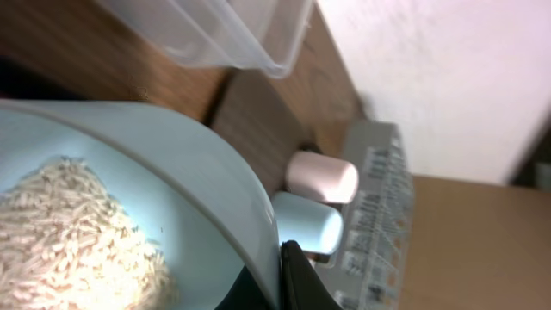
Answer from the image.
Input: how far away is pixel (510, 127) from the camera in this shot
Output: approximately 63.7 cm
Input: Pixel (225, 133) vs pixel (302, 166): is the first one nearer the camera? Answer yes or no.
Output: yes
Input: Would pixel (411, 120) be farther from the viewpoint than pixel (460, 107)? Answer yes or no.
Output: yes
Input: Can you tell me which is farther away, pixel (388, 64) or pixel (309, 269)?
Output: pixel (388, 64)
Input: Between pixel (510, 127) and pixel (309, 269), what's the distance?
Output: approximately 78.1 cm
